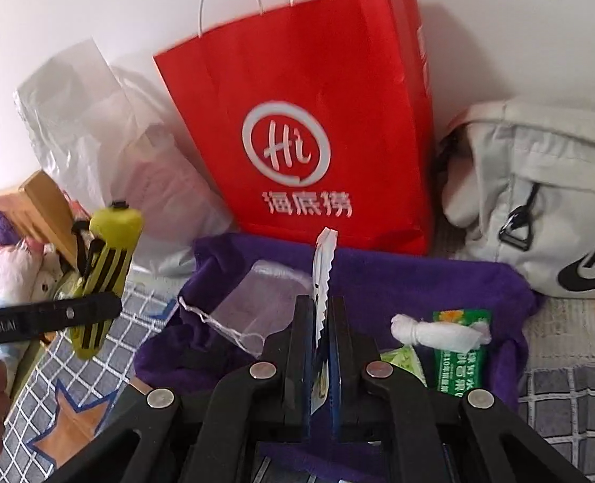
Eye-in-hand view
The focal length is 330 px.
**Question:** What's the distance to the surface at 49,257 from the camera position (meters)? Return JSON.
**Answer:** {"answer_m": 0.959}

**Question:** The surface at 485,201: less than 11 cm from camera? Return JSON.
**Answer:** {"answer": false}

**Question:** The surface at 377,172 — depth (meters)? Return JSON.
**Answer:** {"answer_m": 0.261}

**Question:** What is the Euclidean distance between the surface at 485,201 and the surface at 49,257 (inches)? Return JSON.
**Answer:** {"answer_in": 51.3}

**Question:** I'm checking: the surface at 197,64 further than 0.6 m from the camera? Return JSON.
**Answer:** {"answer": false}

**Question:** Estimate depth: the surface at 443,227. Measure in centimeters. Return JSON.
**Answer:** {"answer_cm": 34.0}

